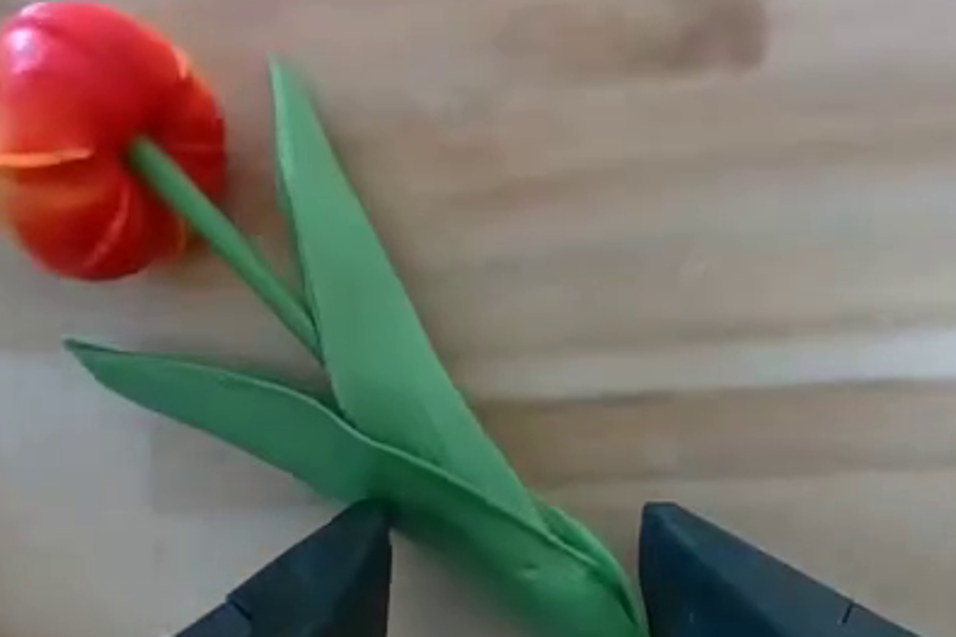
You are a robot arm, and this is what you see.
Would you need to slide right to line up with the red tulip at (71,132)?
no

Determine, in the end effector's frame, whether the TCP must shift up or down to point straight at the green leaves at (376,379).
up

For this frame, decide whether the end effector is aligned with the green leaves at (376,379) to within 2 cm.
no

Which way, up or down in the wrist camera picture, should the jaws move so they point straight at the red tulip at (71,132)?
up

